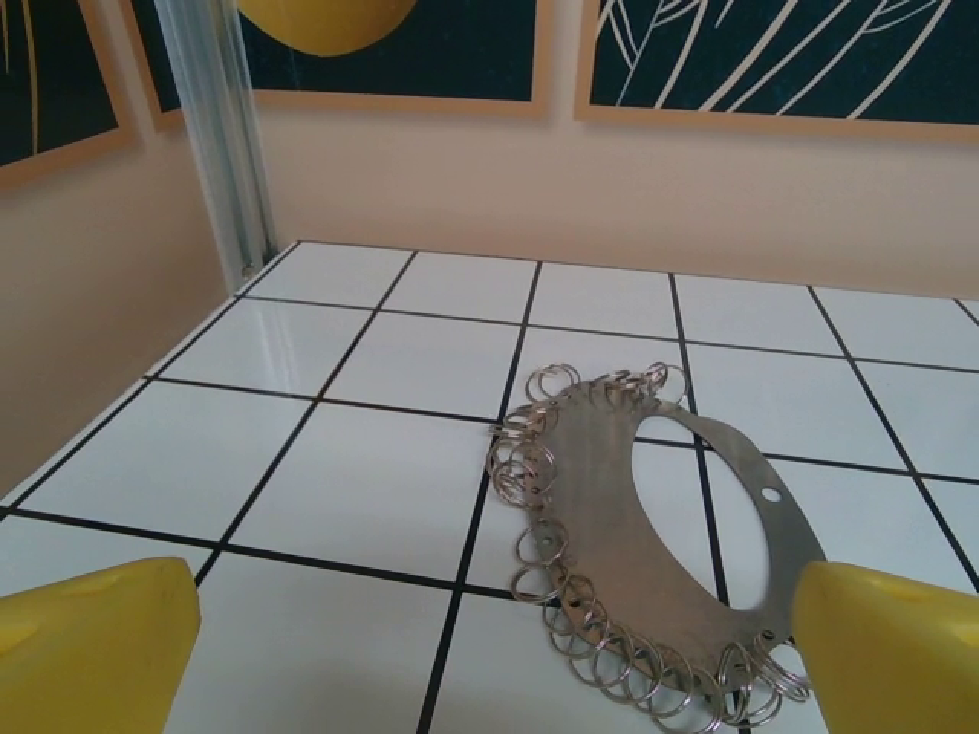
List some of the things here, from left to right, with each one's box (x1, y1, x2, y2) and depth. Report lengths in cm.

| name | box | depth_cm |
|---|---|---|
| framed picture | [0, 0, 135, 190] | 34.0 |
| framed picture | [119, 0, 182, 130] | 39.3 |
| framed picture | [239, 0, 554, 118] | 42.5 |
| metal plate with rings | [488, 364, 825, 731] | 21.8 |
| framed picture | [575, 0, 979, 142] | 38.5 |

